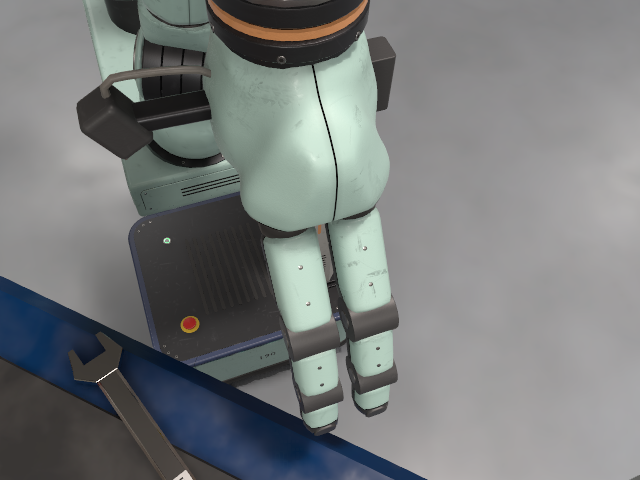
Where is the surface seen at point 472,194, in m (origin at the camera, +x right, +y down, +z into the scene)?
(0.536, -0.160, 2.152)

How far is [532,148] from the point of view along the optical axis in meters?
2.280

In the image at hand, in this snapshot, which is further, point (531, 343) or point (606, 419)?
point (531, 343)

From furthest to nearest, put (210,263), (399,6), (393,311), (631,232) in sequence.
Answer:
(399,6)
(631,232)
(210,263)
(393,311)

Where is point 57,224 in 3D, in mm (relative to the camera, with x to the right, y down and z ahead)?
(-871, -51, 2031)

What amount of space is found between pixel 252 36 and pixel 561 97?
2.485 meters

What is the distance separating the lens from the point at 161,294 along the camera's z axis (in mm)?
1608

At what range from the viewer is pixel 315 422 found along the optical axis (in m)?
0.324

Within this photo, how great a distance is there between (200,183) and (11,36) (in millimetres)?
2073

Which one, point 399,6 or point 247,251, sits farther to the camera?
point 399,6

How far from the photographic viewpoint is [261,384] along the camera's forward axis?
1750 millimetres

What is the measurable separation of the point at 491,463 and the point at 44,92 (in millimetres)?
2055

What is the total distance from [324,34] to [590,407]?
1.800m

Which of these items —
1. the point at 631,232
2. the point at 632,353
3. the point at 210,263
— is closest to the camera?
the point at 210,263

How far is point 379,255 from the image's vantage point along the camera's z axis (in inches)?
10.93

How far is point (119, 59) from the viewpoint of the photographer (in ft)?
3.470

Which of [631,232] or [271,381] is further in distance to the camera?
[631,232]

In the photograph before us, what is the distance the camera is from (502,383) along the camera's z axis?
177.2 centimetres

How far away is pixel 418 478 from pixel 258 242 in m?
1.350

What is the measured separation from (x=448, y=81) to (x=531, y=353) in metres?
1.174

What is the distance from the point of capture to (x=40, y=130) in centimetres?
225.8

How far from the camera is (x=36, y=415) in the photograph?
38.6cm

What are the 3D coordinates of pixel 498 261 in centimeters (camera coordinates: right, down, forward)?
(58.4, 7.0, 200.1)
